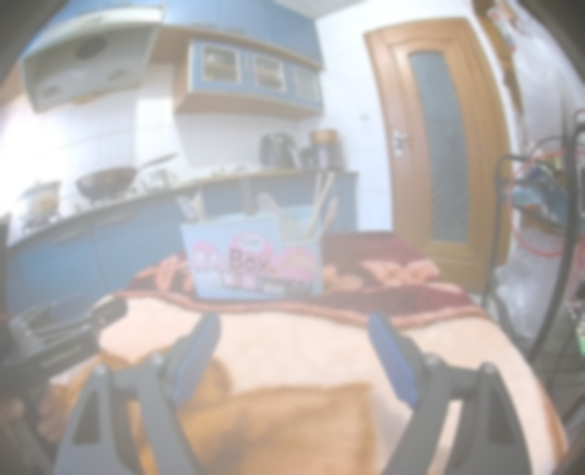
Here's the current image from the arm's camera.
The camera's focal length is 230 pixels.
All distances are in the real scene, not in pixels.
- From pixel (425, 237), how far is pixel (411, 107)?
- 85cm
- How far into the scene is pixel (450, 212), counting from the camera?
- 112cm
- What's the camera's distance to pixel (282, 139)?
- 127cm
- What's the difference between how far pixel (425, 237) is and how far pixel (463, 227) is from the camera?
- 18cm
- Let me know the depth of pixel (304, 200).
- 123cm
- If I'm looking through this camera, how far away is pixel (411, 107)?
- 103cm
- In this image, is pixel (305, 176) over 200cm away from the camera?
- no
